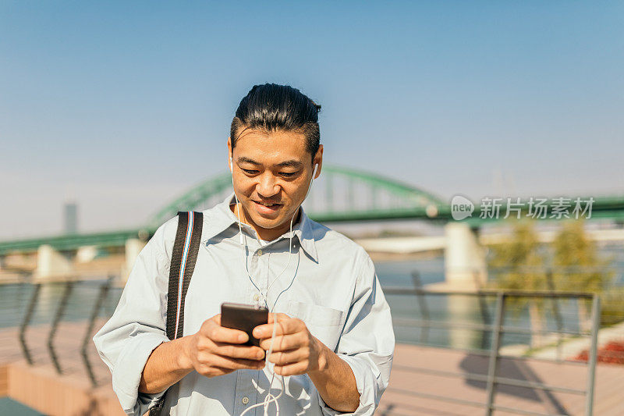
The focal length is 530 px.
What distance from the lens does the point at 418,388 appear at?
5.34m

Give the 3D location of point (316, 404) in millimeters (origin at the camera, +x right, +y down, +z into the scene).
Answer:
(10, 477, 1282)

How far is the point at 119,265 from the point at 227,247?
42.4 m

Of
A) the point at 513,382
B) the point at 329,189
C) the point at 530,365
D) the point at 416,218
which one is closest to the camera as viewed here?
the point at 513,382

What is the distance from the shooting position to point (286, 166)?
122 centimetres

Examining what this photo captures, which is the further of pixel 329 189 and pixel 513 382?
pixel 329 189

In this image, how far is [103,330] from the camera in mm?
1207

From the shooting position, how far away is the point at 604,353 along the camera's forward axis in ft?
22.6

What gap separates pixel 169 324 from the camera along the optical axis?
1248mm

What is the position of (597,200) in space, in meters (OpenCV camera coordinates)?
(12.49, -0.31, 23.12)

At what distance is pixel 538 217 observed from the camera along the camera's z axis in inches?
639

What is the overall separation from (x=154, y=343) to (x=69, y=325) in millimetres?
9409

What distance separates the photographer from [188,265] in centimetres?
127

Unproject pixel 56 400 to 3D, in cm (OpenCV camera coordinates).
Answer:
(-255, 192, 527)

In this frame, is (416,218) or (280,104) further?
(416,218)

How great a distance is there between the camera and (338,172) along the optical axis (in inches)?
2132

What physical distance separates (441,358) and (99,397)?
4054 millimetres

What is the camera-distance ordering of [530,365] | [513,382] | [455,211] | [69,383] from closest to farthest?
[513,382] < [69,383] < [530,365] < [455,211]

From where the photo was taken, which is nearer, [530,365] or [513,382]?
[513,382]

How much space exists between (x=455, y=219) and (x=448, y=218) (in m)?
2.82

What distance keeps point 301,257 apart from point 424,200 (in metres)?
49.4

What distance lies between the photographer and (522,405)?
4586 millimetres

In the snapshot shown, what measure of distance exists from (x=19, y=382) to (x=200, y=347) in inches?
240
